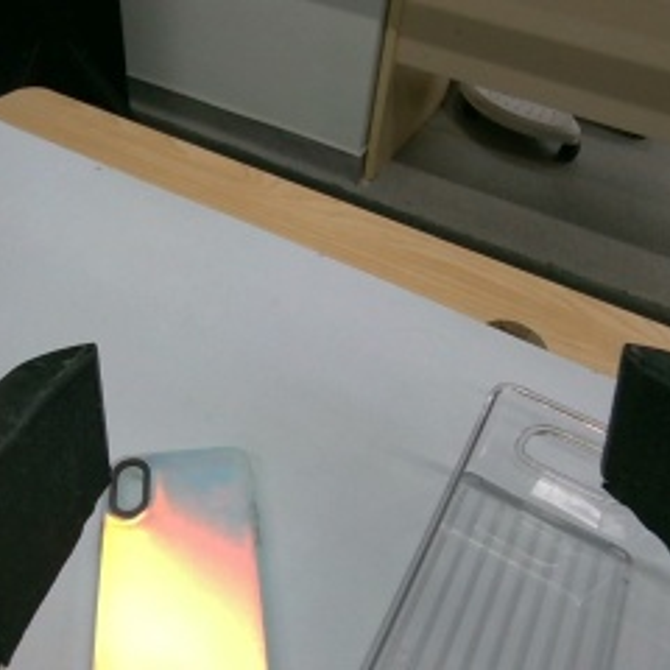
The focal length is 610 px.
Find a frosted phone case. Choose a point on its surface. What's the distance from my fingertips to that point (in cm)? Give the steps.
Where the fingertips would meet: pixel (347, 369), depth ≈ 11.2 cm
Frosted phone case: pixel (180, 621), depth ≈ 26.5 cm
Forward = object depth − fingertip depth = 26.5 − 11.2 = 15.3 cm
Right of the fingertips ≈ -6.1 cm
Down from the fingertips ≈ 12.0 cm
Distance = √(forward² + right² + down²) = √(15.3² + (-6.1)² + 12.0²) = 20.4 cm
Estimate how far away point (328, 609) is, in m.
0.274
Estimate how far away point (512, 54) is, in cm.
128.1
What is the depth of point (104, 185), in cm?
49.0
